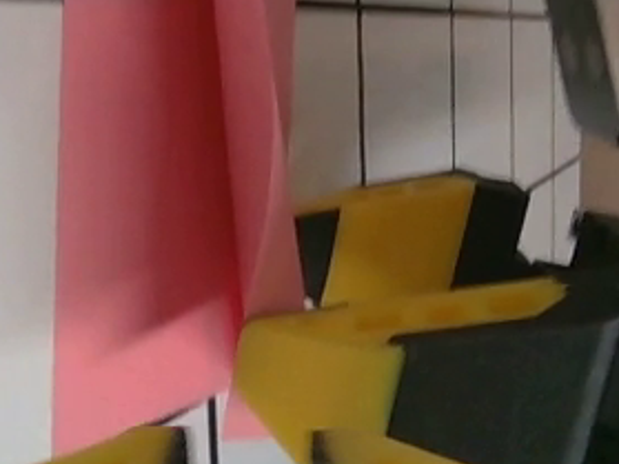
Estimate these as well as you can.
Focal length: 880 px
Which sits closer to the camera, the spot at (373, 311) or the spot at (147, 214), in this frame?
The spot at (373, 311)
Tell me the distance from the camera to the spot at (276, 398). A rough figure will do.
17 centimeters
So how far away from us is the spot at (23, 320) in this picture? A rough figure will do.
17 centimeters
